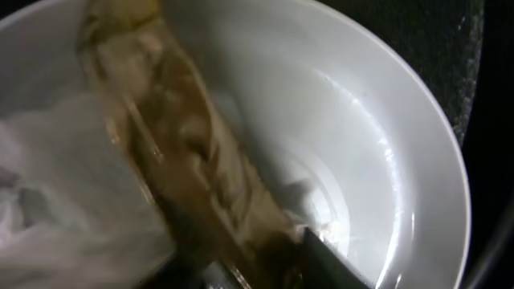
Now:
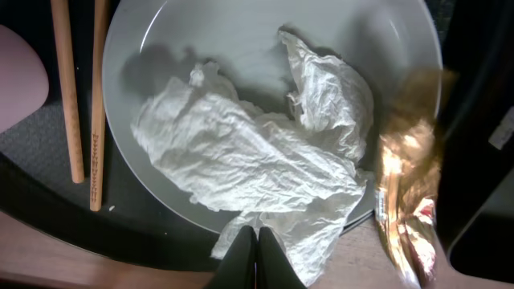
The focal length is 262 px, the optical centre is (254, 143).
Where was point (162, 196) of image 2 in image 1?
out of view
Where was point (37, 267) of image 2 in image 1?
out of view
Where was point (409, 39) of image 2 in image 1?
[414, 172]
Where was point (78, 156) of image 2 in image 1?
out of view
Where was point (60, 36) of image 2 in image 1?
out of view
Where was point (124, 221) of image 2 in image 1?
out of view
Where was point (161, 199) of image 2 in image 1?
out of view
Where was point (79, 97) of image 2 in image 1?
out of view
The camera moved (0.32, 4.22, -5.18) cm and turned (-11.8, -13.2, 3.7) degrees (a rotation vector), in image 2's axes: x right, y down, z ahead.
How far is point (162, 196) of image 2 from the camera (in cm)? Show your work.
Match in image 1: out of view, so can't triangulate
Estimated depth ≈ 19.1 cm
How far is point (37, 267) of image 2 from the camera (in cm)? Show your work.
Match in image 1: out of view, so can't triangulate
Estimated depth ≈ 26.9 cm
